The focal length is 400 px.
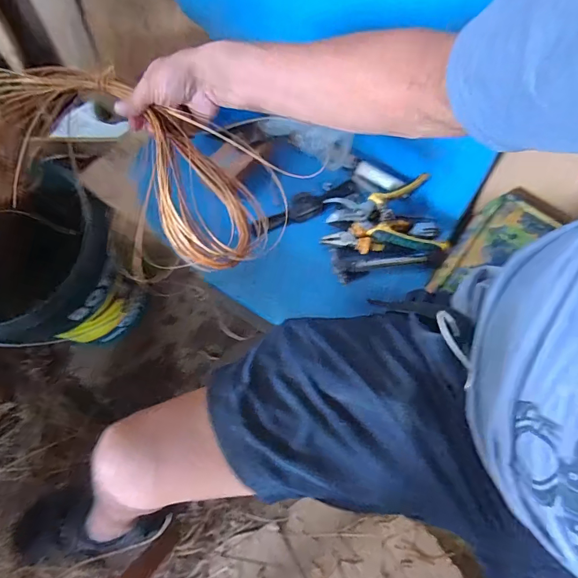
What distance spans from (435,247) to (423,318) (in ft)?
0.824

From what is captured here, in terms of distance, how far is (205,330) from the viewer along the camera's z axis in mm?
896

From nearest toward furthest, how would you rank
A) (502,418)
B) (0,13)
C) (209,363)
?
(502,418)
(209,363)
(0,13)

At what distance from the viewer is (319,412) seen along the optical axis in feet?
1.260

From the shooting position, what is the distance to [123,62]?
1013 millimetres

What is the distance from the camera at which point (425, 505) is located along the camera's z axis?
394 mm

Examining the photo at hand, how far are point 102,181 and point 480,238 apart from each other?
1.958 feet

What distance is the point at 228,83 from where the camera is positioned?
42.7 centimetres

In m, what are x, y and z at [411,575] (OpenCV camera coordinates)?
(0.225, 0.529, 0.739)

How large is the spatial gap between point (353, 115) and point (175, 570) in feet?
2.683

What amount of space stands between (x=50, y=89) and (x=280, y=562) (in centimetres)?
85.1

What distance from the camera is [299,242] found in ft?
2.082

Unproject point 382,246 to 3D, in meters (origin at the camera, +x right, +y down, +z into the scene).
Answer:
(0.147, -0.066, 0.640)

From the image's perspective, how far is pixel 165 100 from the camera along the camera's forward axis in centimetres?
44.6

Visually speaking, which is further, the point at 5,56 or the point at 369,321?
the point at 5,56

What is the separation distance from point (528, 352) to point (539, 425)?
5.5 cm

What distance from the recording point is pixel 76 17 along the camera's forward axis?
3.197ft

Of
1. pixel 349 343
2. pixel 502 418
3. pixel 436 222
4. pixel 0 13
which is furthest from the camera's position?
pixel 0 13

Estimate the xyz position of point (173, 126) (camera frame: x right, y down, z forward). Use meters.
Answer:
(-0.140, -0.196, 0.479)

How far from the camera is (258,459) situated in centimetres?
37.8

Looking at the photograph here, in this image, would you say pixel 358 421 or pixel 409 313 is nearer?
pixel 358 421

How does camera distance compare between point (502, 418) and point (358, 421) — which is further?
point (358, 421)

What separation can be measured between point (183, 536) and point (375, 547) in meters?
0.365
